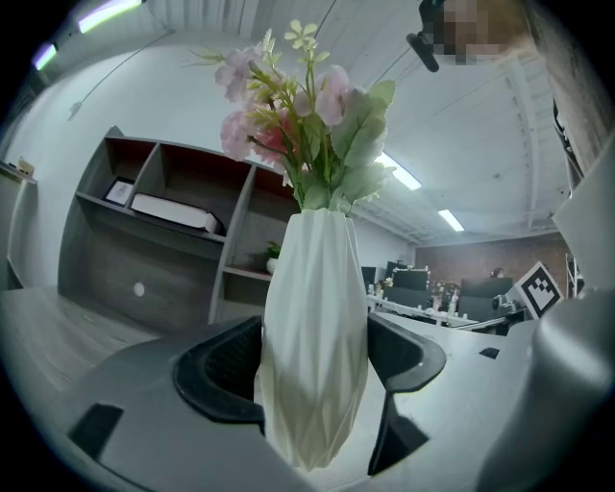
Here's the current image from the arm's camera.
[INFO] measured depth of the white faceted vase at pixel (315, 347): 0.07 m
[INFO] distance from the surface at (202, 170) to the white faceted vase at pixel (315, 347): 0.56 m
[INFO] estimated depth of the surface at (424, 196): 2.46 m
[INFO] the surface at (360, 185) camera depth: 0.11 m
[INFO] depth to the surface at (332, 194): 0.10 m
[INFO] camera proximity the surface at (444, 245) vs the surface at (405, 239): the surface at (444, 245)
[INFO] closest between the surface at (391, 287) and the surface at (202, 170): the surface at (202, 170)
